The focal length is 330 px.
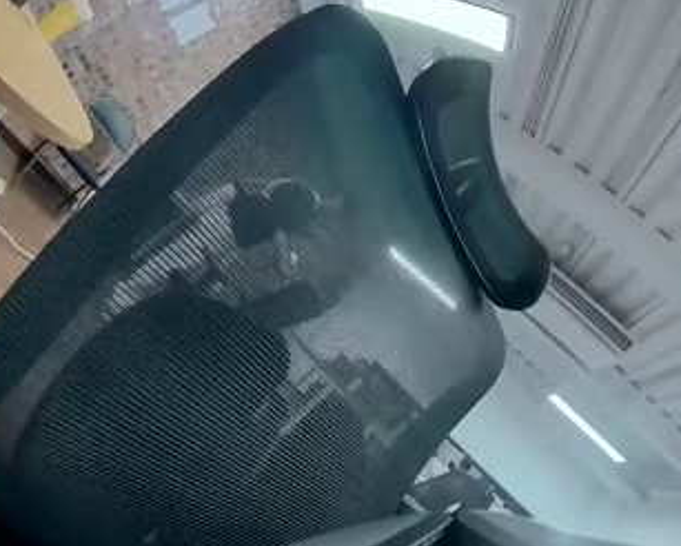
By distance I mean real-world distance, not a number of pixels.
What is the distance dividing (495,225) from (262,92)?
318 millimetres

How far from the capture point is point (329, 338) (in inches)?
11.36

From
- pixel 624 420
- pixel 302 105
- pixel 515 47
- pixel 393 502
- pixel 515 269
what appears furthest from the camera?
pixel 624 420

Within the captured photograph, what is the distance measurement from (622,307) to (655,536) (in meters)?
2.608

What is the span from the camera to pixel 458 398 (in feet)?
1.293

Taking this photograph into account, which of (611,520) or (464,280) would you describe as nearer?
(464,280)

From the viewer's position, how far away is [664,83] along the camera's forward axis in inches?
44.18

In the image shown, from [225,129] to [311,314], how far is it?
0.149 meters

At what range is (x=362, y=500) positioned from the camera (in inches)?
11.91

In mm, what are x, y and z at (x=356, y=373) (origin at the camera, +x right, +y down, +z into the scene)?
(12, 93, 304)

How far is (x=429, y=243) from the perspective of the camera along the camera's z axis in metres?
0.359

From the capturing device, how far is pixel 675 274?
57.02 inches

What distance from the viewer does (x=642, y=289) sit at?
1830 mm

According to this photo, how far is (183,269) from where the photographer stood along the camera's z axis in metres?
0.223

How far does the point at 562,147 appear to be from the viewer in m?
1.933

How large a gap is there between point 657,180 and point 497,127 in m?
1.205

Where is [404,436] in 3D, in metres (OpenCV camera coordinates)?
(0.065, 0.182, 0.341)

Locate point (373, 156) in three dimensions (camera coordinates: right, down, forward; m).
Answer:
(0.027, -0.108, 0.311)

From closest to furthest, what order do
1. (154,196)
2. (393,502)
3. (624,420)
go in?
1. (154,196)
2. (393,502)
3. (624,420)

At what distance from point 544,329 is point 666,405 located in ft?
4.951

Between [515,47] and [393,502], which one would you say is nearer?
[393,502]

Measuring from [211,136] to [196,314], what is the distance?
0.379 feet

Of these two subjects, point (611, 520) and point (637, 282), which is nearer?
point (637, 282)
